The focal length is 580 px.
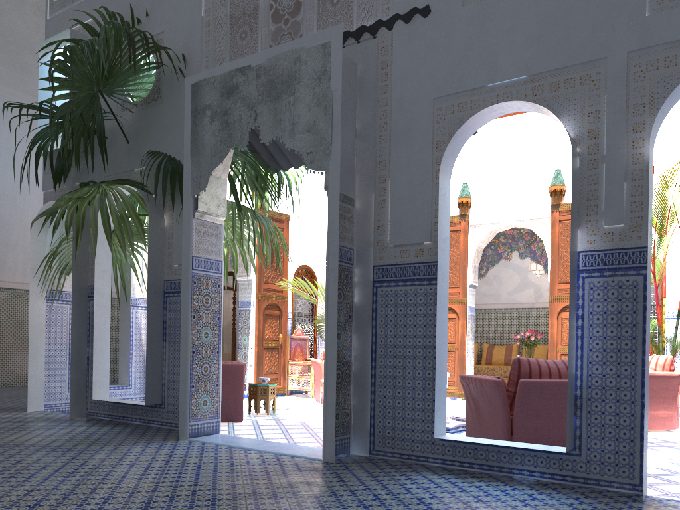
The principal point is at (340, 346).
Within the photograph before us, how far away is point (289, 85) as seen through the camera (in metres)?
3.35

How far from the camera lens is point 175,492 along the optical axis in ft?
8.14

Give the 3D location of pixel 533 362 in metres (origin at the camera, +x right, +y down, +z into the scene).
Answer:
(1.19, 0.09, 3.56)

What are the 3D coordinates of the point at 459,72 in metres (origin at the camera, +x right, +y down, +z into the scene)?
(0.63, -1.45, 3.08)

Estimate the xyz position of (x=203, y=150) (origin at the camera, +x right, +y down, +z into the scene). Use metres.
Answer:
(-0.88, -1.26, 3.74)

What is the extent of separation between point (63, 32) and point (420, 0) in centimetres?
335

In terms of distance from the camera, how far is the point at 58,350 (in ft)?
17.9

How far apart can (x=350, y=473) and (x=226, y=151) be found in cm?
214

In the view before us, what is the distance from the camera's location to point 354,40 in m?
3.46

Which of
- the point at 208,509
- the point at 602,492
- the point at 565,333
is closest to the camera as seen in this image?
the point at 208,509

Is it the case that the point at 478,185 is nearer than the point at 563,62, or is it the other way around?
the point at 563,62

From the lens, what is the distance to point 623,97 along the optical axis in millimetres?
2642

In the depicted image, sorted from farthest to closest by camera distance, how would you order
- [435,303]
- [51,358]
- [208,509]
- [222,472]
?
[51,358], [435,303], [222,472], [208,509]

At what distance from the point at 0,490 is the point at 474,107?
289 cm

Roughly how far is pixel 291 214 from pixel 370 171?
5076mm

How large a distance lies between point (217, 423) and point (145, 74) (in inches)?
120

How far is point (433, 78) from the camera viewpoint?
3.16 m

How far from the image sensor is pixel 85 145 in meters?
4.42

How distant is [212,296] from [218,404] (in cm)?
74

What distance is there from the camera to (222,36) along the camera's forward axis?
4062mm

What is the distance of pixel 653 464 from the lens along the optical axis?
3.77m

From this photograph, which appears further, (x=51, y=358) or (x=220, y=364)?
(x=51, y=358)

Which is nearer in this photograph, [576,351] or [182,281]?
[576,351]
